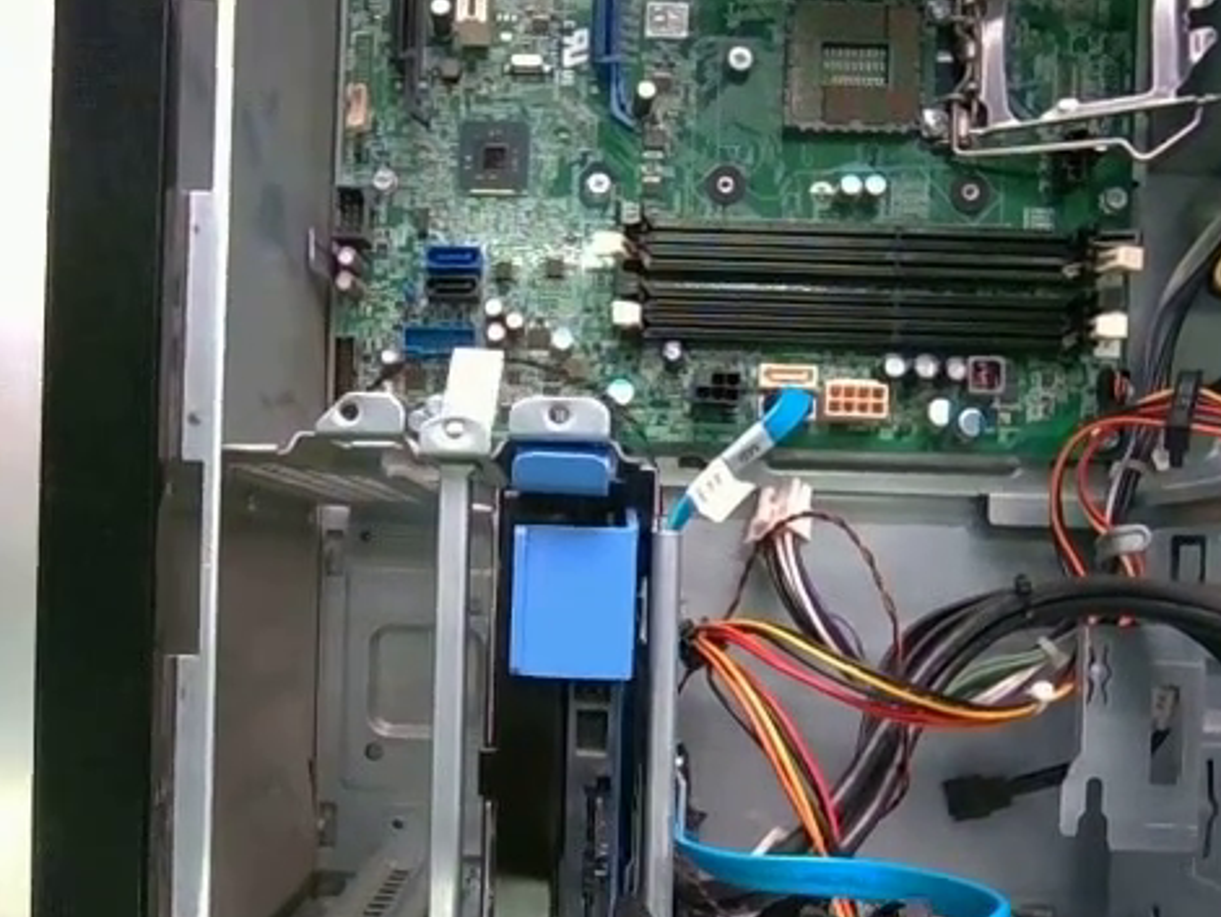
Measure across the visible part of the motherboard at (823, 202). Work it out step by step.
Actual span ≈ 24.7 cm
Edge pixels: (339, 202), (1131, 202)
Span in the image = 1131 - 339 = 792 px
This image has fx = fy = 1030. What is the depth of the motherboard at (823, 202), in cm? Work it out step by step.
Depth = focal length · actual span / span in the image = 1030 · 24.7 / 792 = 32.1 cm
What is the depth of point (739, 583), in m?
0.331
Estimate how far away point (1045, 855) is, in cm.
33.6
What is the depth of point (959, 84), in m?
0.316
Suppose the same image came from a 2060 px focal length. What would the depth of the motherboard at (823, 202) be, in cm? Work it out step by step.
Depth = focal length · actual span / span in the image = 2060 · 24.7 / 792 = 64.2 cm
